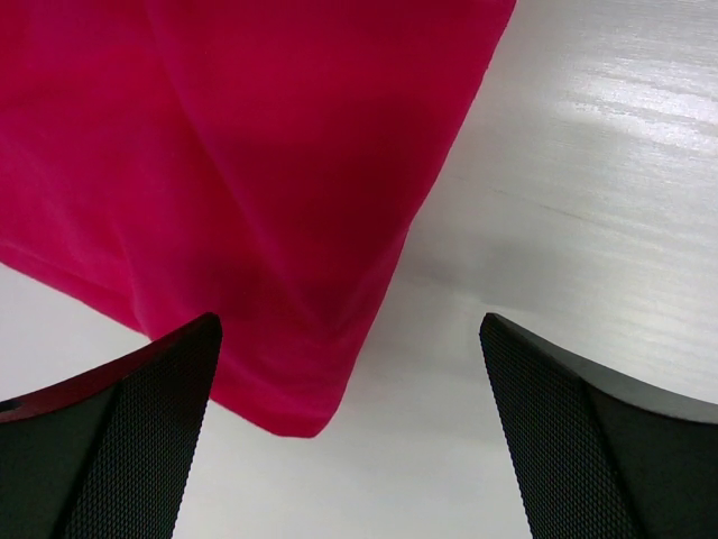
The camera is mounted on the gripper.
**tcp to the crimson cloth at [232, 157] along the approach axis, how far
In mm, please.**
30 millimeters

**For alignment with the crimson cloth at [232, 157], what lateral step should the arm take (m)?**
0.035 meters to the left

